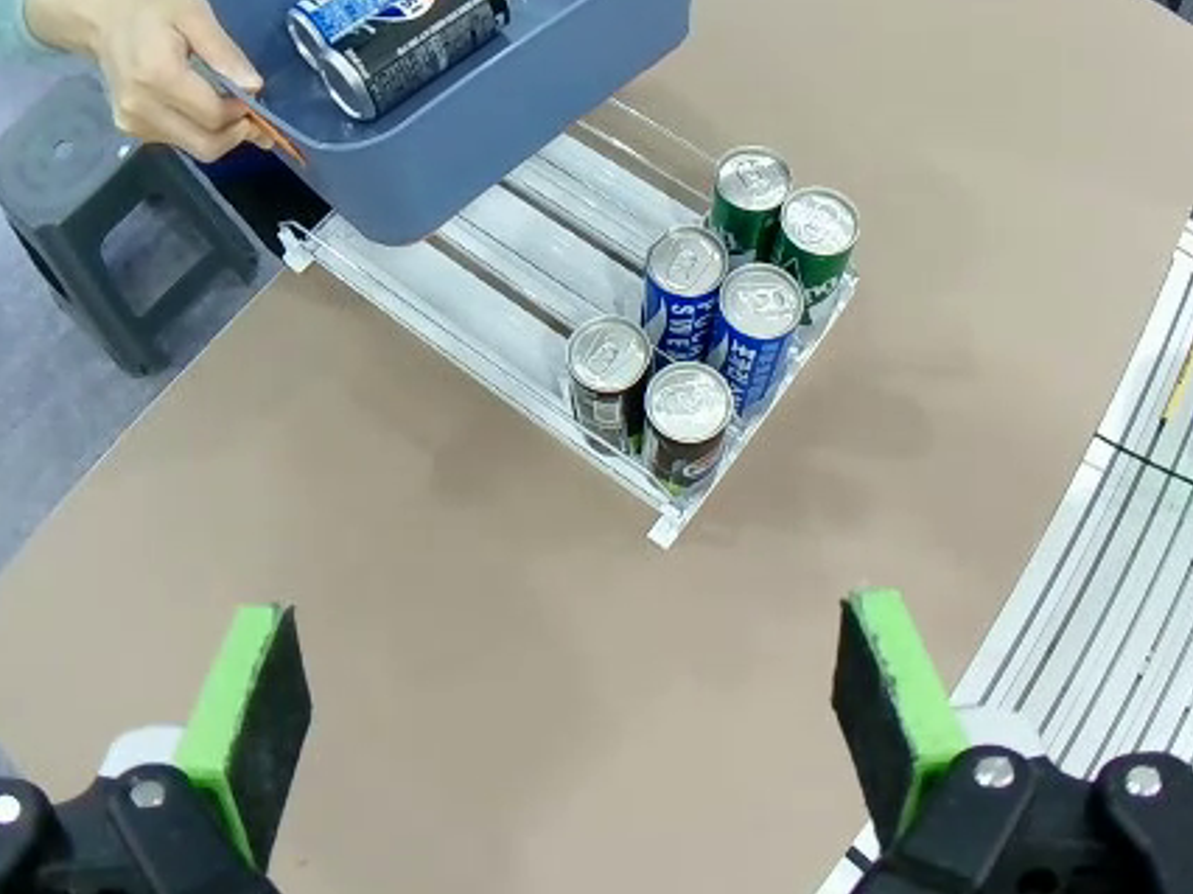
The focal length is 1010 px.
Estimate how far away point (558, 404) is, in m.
0.721
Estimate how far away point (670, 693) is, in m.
0.630
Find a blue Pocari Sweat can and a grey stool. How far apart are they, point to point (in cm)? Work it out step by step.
Blue Pocari Sweat can: pixel (684, 273), depth ~ 61.5 cm
Grey stool: pixel (60, 169), depth ~ 146.0 cm
Offset across the image ~ 90.5 cm
Depth offset = 146.0 - 61.5 = 84.5 cm
Straight-line distance = sqrt(offset across the image**2 + depth offset**2) = sqrt(90.5**2 + 84.5**2) = 123.8 cm
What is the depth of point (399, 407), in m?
0.732
